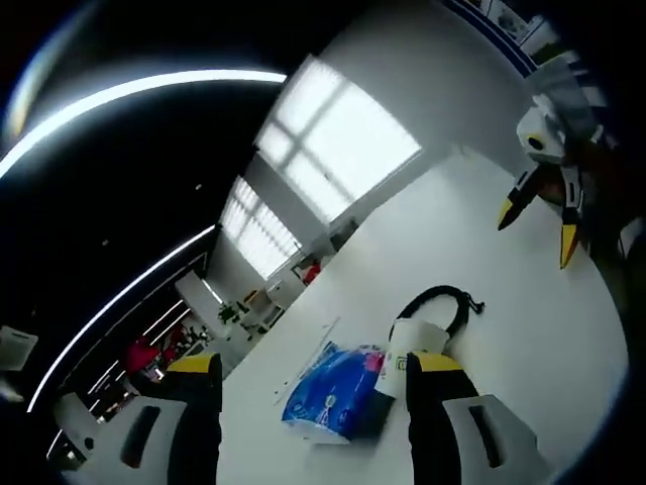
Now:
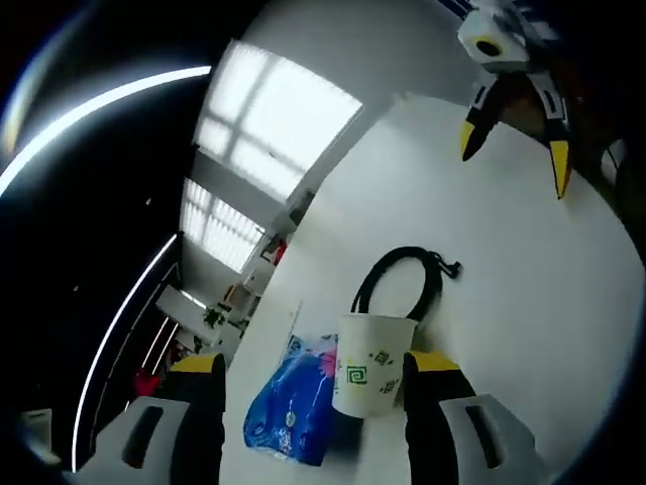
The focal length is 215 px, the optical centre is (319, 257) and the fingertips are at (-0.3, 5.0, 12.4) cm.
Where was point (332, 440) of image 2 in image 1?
[366, 419]
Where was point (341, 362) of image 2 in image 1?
[392, 354]
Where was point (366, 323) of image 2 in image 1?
[420, 327]
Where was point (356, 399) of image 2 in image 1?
[399, 383]
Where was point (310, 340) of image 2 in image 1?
[345, 348]
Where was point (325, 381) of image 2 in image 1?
[367, 373]
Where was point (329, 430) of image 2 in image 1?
[366, 411]
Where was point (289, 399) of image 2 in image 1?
[332, 385]
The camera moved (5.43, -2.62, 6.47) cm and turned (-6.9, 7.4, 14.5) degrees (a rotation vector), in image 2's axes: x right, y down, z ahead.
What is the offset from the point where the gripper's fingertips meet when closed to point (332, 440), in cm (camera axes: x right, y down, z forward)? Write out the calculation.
Match in image 1: (366, 419)
Lens distortion: too large to triangulate
Depth by eye: about 14.7 cm
Right of the camera: about 1.3 cm
Down from the camera: about 17.3 cm
Offset = (right, down, depth) - fingertips = (1.3, 17.3, 14.7) - (-0.3, 5.0, 12.4) = (1.6, 12.3, 2.3) cm
Between the fingers? no
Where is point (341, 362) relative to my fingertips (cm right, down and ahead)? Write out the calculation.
Match in image 1: (392, 354)
Lens distortion: significant, but it mostly cancels in the depth
Without the rotation = (392, 354) rotated by (6.9, -7.4, -14.5) degrees = (377, 305)
Shift in y = 305 - 362 = -57 px
Pixels from centre = 305 - 257 = 48 px
Depth = (focal length * move down - pixels from centre * move ahead) / shift = (215 * (-2.62) - 48 * 6.47) / (-57) = (-563.3 - 310.56) / (-57) = -873.86 / (-57) = 15.3 cm
Right of the camera: about 1.8 cm
Down from the camera: about 8.2 cm
Offset = (right, down, depth) - fingertips = (1.8, 8.2, 15.3) - (-0.3, 5.0, 12.4) = (2.1, 3.2, 2.9) cm
Between the fingers? no
